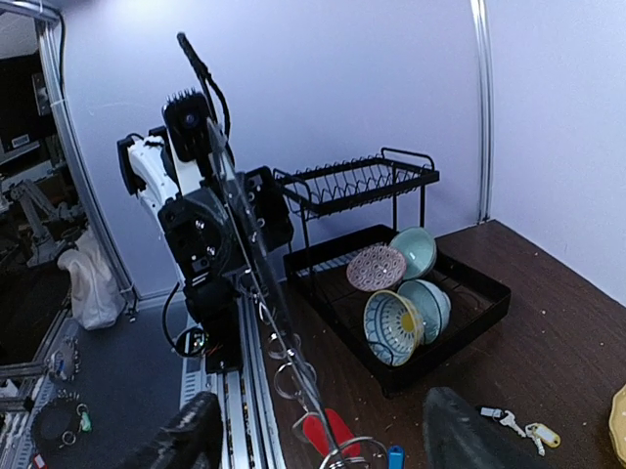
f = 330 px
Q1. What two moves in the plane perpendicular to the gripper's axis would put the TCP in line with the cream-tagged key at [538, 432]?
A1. The gripper should go 30.4cm to the right and 29.9cm down.

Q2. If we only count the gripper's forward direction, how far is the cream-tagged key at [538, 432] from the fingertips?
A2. That'd be 13.2cm.

